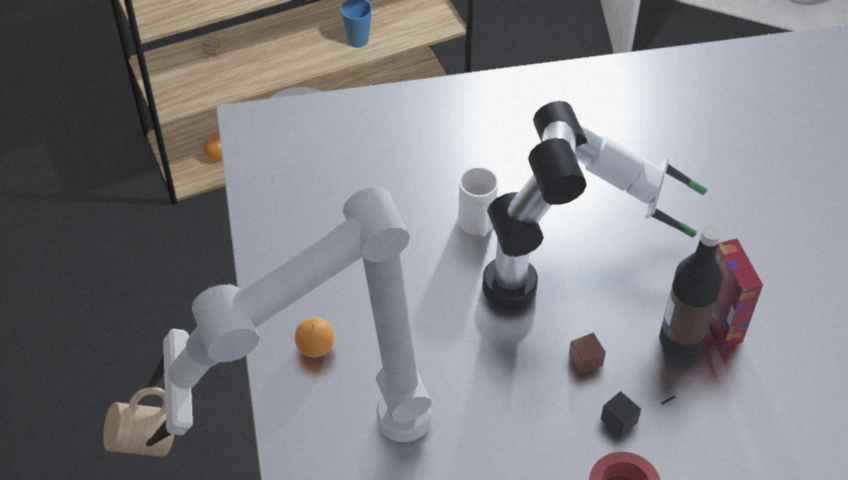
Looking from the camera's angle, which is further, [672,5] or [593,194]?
[672,5]

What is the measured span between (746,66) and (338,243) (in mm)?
1277

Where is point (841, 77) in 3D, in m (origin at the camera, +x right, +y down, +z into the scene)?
(0.833, -0.324, 2.689)

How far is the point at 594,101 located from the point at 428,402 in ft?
2.662

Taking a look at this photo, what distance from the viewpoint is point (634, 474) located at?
2137mm

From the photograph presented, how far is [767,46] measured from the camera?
274.1cm

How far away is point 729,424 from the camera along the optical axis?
2213 mm

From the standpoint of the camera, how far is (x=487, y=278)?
234.6 cm

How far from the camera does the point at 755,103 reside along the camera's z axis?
2646mm

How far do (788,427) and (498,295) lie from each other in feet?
1.731

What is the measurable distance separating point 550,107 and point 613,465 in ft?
2.006

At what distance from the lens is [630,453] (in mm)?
2126

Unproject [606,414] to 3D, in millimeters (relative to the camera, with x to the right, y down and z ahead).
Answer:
(297, 284, 2191)

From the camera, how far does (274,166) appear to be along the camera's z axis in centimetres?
254.4

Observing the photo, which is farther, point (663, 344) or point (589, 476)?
point (663, 344)

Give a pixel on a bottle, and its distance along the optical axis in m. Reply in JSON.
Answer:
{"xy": [692, 297], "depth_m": 2.153}

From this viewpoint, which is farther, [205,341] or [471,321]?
[471,321]

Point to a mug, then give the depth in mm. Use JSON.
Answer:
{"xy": [136, 426], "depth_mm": 1908}

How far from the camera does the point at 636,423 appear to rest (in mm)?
2210
